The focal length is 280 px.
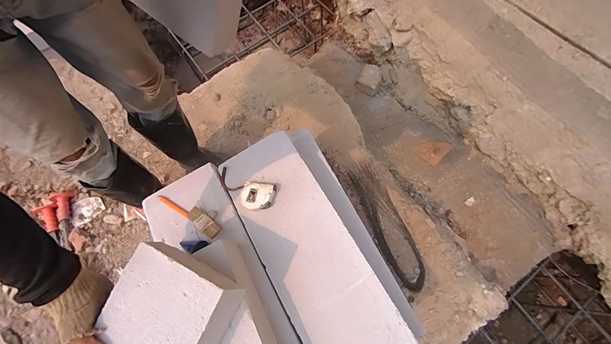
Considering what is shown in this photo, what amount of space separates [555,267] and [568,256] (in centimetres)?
11.5

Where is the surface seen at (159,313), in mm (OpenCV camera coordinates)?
(-222, 214, 427)

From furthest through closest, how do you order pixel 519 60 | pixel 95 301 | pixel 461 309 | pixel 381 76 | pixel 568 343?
pixel 568 343
pixel 381 76
pixel 519 60
pixel 461 309
pixel 95 301

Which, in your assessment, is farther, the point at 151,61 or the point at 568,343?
the point at 568,343

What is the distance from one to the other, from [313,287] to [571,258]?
71.84 inches

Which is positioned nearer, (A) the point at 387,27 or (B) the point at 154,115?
(B) the point at 154,115

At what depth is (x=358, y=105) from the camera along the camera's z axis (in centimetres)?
143.3

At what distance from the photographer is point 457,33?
1092mm

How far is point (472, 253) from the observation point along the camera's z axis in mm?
1157

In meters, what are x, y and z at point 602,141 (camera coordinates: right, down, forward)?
(0.969, -0.100, 0.918)

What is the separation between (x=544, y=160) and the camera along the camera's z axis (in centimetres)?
104.4

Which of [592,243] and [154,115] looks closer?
[154,115]

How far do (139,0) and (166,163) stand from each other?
0.58 meters

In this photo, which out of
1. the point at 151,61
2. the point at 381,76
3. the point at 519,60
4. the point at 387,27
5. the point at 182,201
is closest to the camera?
the point at 151,61

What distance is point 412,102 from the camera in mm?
1364

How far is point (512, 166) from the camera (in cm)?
116.8

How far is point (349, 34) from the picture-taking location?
1.47 m

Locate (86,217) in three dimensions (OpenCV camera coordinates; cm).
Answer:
(-79.2, 16.3, 101.9)

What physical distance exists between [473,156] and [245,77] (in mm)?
1070

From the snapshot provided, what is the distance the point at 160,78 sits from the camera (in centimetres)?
65.9

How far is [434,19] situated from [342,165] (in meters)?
0.70

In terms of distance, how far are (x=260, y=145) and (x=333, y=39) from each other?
1.08 meters

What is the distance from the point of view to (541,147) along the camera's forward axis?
3.413 feet
